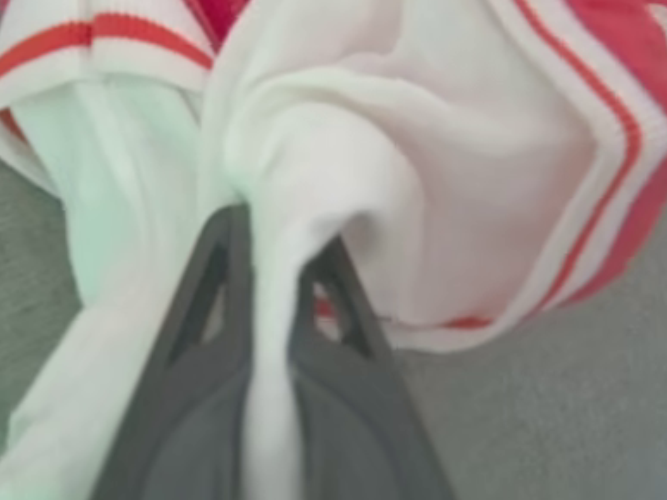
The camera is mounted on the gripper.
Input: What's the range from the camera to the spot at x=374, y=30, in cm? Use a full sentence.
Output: The range from the camera to the spot at x=374, y=30 is 10.4 cm.
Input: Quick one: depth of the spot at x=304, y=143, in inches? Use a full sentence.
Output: The camera is separated from the spot at x=304, y=143 by 3.7 in.
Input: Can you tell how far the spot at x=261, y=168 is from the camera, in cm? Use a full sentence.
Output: The spot at x=261, y=168 is at a depth of 9.3 cm.
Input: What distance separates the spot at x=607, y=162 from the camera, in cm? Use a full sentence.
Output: The depth of the spot at x=607, y=162 is 10.4 cm.
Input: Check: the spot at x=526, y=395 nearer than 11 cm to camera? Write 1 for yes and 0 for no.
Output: 0
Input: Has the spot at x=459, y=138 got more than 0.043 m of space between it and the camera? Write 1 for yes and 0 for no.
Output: 1
